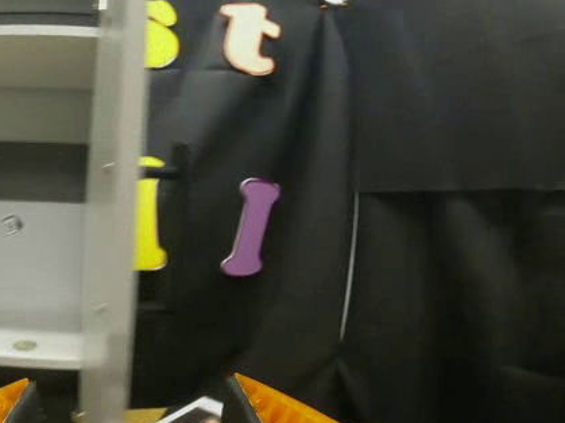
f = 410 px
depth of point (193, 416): 63 cm
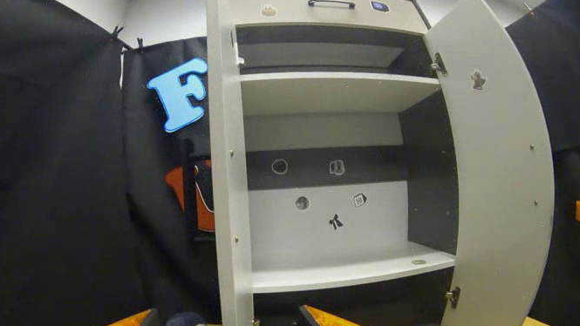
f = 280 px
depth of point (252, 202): 75 cm
